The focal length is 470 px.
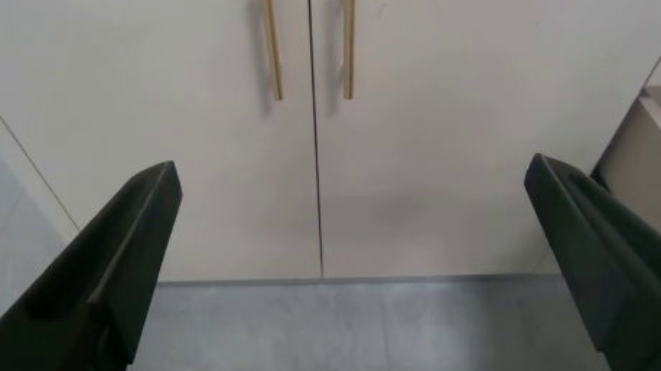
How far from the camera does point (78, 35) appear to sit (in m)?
0.479

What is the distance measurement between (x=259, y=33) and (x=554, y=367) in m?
0.798

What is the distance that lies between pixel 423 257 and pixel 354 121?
346 mm

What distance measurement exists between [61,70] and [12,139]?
148mm

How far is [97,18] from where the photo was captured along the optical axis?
466 millimetres

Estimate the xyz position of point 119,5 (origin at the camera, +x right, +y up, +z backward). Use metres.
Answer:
(-0.209, 0.178, -0.456)

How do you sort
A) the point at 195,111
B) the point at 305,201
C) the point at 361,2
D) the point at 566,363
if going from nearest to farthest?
the point at 361,2
the point at 195,111
the point at 305,201
the point at 566,363

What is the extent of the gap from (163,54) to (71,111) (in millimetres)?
153

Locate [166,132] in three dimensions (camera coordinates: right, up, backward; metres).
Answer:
(-0.205, 0.067, -0.580)

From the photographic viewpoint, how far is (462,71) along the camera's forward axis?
1.727 feet

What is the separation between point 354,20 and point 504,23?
161 millimetres

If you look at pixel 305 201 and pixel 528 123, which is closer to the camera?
pixel 528 123

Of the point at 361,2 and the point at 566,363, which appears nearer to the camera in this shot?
the point at 361,2

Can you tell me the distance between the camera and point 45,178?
2.097 ft

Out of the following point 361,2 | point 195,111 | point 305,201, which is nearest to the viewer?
point 361,2

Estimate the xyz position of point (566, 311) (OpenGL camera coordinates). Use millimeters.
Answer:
(473, -252, -941)

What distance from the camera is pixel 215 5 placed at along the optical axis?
0.459 meters

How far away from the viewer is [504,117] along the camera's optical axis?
0.580 m

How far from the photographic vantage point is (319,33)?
0.486 metres

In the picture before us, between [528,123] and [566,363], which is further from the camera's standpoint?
[566,363]

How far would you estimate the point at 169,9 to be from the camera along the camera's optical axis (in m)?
0.461

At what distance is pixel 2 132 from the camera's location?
576 mm

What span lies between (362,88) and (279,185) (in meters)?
0.197
